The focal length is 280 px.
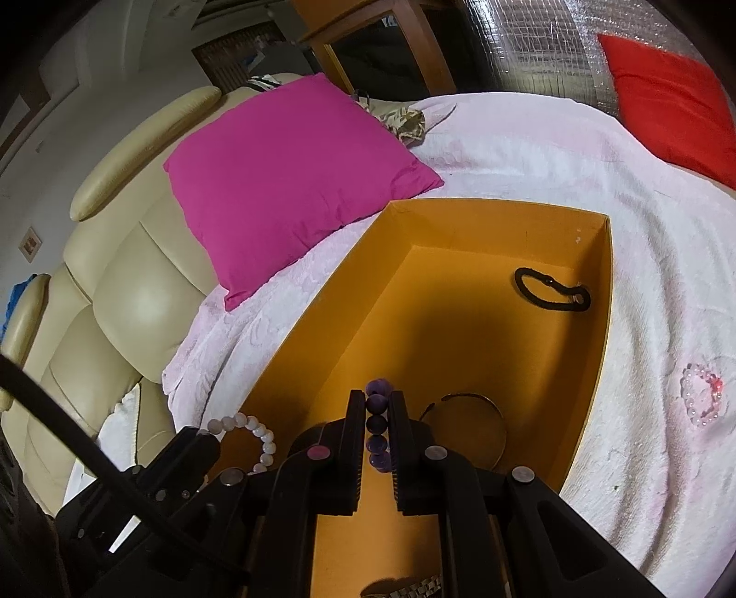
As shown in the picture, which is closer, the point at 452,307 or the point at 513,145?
the point at 452,307

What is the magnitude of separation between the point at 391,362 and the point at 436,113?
488 millimetres

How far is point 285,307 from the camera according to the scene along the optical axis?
0.345 meters

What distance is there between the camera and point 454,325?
8.56 inches

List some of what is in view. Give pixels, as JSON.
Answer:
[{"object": "curved strand", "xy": [260, 435]}, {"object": "metal watch band", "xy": [414, 587]}, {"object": "pink bead bracelet", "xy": [702, 398]}, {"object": "blanket", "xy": [644, 207]}, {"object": "black hair tie", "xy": [552, 288]}, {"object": "purple bead bracelet", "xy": [377, 426]}]

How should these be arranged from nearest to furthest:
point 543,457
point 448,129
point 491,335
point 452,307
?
point 543,457 < point 491,335 < point 452,307 < point 448,129

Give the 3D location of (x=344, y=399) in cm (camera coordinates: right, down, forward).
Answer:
(-2.3, 6.1, 22.4)

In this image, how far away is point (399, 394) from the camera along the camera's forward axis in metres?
0.118

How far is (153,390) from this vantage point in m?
0.490

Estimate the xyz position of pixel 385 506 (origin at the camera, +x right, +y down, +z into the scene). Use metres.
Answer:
(0.008, 0.118, 0.157)

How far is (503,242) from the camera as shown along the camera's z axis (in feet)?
0.719

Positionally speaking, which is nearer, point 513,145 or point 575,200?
point 575,200

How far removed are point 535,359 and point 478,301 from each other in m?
0.070

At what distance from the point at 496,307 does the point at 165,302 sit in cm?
52.4

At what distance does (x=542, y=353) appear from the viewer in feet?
0.559

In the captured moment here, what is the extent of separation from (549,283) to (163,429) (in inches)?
23.39

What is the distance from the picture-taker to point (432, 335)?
0.222 m

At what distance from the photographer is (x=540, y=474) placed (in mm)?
128
